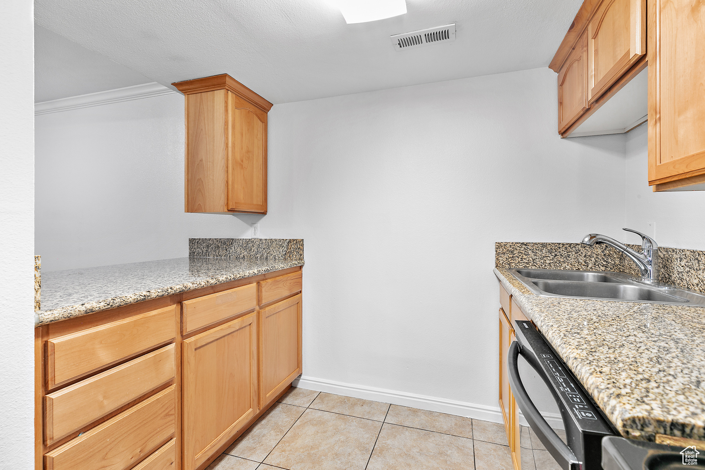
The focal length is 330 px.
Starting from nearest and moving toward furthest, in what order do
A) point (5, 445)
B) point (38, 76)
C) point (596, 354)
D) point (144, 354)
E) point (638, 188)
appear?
point (596, 354), point (5, 445), point (144, 354), point (638, 188), point (38, 76)

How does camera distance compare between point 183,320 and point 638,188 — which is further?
point 638,188

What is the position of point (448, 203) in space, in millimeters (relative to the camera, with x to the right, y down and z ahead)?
(631, -208, 2139)

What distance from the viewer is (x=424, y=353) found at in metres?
2.19

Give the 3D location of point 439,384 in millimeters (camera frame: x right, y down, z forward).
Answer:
(578, 992, 2154)

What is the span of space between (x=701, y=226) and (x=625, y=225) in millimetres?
606

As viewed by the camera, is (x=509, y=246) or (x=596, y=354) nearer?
(x=596, y=354)

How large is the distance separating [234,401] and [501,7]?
7.50 ft

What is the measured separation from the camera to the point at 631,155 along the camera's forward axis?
70.5 inches

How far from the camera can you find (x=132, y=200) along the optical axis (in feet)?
8.72

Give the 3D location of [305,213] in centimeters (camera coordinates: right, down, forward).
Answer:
(-36, -16, 245)

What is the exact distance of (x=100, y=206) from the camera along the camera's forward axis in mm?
2730

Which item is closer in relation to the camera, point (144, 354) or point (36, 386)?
point (36, 386)

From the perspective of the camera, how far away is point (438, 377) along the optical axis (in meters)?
2.16

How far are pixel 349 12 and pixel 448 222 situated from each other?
131 centimetres

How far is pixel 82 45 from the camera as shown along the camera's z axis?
1.71 metres

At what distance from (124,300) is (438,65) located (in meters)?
1.97

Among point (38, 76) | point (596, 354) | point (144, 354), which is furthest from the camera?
point (38, 76)

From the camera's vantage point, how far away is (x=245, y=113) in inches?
89.3

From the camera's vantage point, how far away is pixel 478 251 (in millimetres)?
2092

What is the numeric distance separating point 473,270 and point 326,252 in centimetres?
102

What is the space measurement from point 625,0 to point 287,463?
236 centimetres

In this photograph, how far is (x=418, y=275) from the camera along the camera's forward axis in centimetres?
220
